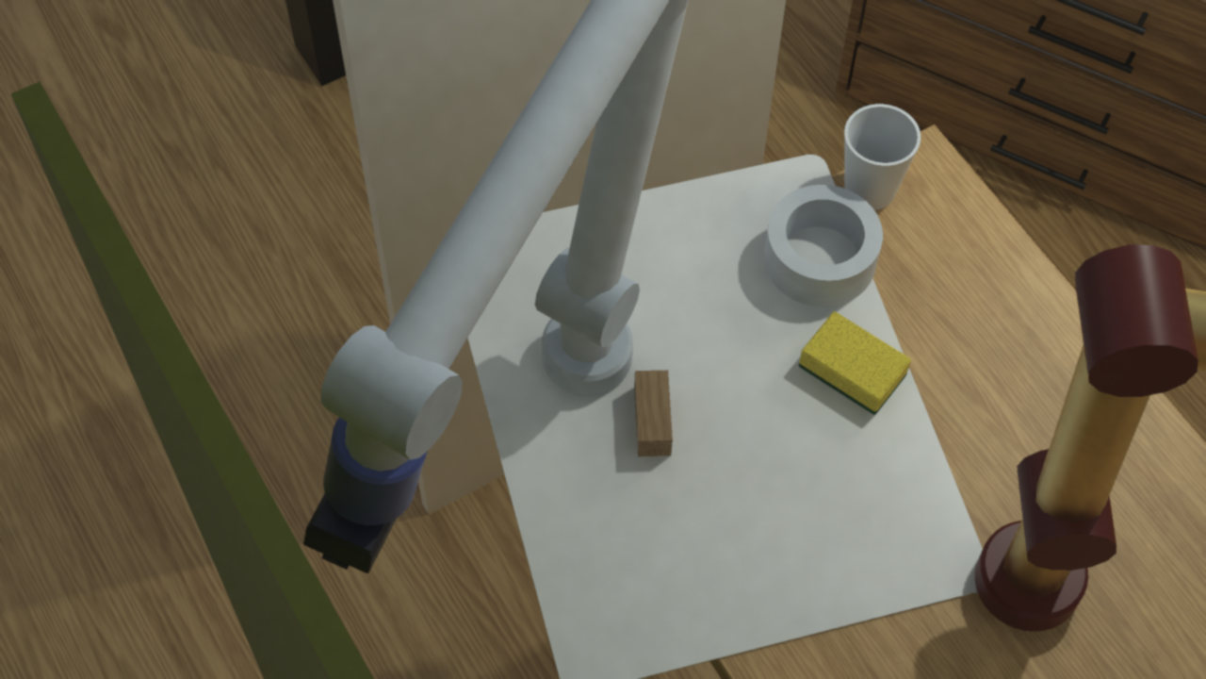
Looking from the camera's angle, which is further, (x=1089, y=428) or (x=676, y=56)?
(x=676, y=56)

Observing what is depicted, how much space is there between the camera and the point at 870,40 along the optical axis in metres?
2.887

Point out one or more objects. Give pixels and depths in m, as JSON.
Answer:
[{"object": "block", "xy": [653, 413], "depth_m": 1.690}, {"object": "sponge", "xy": [854, 362], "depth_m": 1.720}]

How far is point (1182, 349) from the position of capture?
3.958 feet

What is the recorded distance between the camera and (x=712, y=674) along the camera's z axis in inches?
99.92

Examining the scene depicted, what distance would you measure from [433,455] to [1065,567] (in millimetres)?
1174

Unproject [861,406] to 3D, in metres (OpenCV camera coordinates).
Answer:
(0.242, 0.063, 1.729)

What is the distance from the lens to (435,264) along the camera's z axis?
1.261 meters

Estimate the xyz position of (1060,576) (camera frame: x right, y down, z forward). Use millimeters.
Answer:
(388, 201, 1566)

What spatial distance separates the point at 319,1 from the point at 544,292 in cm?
138.5

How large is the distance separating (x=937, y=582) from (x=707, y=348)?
1.019 ft

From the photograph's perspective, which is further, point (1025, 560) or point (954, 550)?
point (954, 550)

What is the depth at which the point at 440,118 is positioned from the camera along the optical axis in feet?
6.302

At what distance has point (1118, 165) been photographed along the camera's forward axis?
2827 millimetres

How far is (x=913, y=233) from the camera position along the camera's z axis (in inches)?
72.16

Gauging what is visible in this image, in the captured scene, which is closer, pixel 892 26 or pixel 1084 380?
pixel 1084 380

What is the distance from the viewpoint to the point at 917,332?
1775 millimetres

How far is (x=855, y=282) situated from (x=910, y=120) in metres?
0.170
